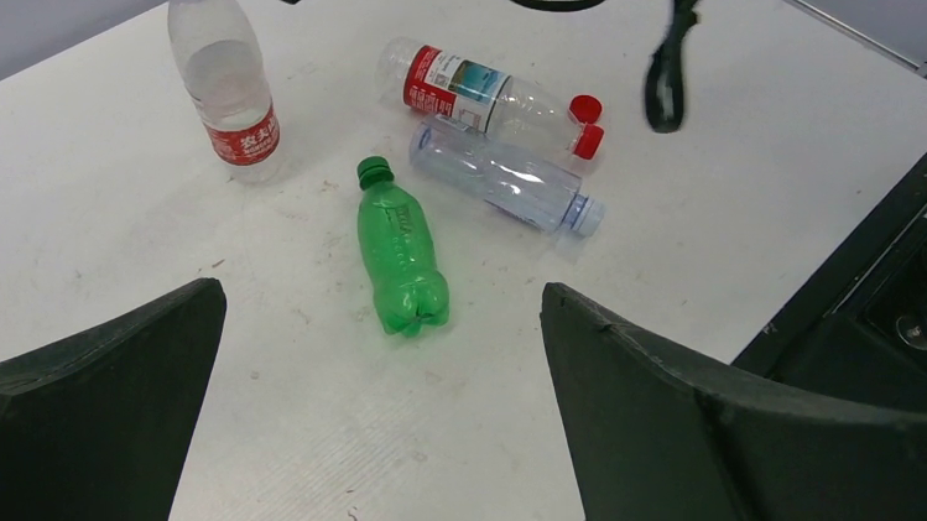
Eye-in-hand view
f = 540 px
Query: If the red cap near (589, 140) and the bottle near (411, 291) got mixed up and traded places, where would the bottle near (411, 291) sit relative to the red cap near (589, 140) afterward, right or left?
Result: Right
Query: From which side of the photo should a sideways-moving cover start so that the red cap near (589, 140) stays visible longer than the bottle near (411, 291), right or left?
Result: Left
Query: If the photo is trimmed a little at a time from the bottom, which of the red cap near (589, 140) or the bottle near (411, 291) gets cut off first?
Result: The bottle
